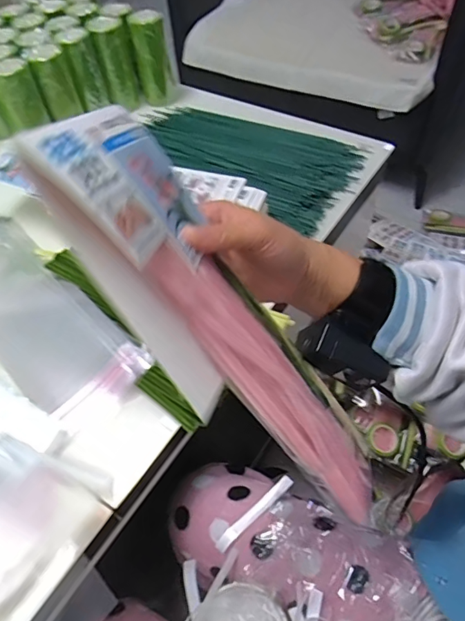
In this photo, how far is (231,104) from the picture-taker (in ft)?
3.059

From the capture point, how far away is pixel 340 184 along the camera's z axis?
72.3 centimetres

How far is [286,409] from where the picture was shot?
0.295 m

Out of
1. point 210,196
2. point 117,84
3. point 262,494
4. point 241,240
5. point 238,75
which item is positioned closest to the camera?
point 241,240

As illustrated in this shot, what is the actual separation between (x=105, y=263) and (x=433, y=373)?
0.248 meters

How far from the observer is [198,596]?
0.498 m

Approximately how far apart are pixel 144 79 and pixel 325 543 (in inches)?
32.50

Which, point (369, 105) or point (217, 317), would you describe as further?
point (369, 105)

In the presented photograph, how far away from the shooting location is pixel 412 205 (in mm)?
1509

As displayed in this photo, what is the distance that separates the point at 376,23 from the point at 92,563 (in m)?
1.480

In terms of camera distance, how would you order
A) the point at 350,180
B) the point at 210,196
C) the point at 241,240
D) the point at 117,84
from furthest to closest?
the point at 117,84
the point at 350,180
the point at 210,196
the point at 241,240

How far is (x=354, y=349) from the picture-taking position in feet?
1.138

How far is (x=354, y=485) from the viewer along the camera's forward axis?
307 millimetres

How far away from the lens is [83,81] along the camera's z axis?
0.826 metres

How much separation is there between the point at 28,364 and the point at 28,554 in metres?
0.198

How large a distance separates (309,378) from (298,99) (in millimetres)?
1248

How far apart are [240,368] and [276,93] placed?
1.366 meters

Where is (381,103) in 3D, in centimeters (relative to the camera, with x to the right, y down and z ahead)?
(41.2, -57.4, 130.3)

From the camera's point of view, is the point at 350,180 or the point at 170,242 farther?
the point at 350,180

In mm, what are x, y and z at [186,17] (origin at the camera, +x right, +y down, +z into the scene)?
(-149, -942, 1510)

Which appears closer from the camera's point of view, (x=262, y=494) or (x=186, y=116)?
(x=262, y=494)

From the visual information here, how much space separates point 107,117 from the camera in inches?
10.72

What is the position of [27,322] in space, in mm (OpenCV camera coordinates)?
(-241, 14, 554)
